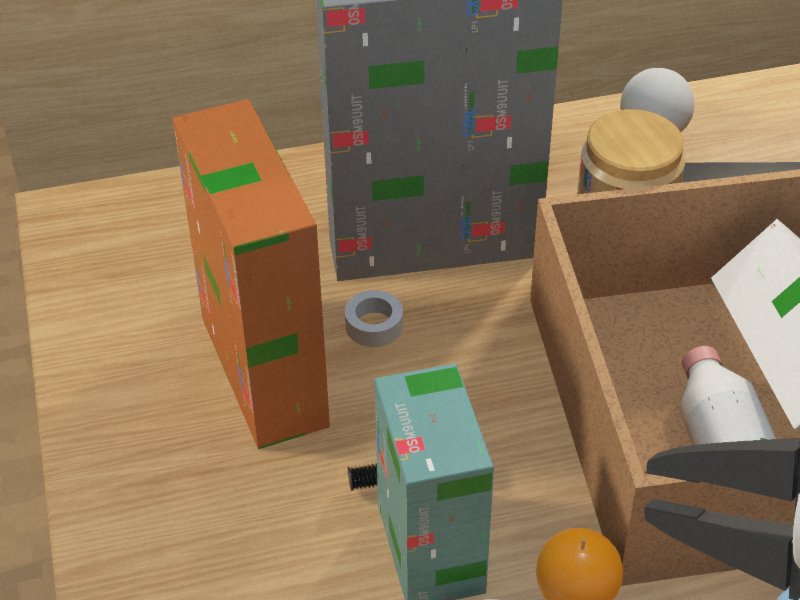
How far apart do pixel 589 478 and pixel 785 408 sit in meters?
0.159

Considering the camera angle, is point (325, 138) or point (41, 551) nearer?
point (325, 138)

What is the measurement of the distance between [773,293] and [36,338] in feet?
2.036

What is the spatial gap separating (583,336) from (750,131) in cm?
45.4

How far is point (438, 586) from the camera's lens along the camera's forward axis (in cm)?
106.3

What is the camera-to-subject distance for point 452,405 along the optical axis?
101.4cm

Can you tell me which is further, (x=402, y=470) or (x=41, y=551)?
(x=41, y=551)

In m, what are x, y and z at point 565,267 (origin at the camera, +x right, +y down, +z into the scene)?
(0.130, -0.026, 1.154)

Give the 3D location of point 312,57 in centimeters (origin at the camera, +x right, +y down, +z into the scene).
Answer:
(-9.4, -26.1, 158.3)

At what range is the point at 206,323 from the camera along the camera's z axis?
4.150ft

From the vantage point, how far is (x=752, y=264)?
1.210m

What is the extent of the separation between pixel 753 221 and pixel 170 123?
660 millimetres

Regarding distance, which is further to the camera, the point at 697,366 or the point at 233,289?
the point at 697,366

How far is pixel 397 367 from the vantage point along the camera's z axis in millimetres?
1242

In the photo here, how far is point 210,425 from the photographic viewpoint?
1200 millimetres

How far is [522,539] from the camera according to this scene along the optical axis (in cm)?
111.9

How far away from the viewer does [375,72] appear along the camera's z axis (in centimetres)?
115.7

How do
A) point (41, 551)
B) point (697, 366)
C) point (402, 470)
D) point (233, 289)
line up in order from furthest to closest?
point (41, 551)
point (697, 366)
point (233, 289)
point (402, 470)

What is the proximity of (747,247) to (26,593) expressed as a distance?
4.107ft

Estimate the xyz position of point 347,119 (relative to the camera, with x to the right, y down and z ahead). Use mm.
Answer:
(-42, -146, 1185)

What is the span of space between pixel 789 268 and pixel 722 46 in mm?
611

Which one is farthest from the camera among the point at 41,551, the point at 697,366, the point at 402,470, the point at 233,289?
the point at 41,551

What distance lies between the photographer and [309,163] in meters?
1.429
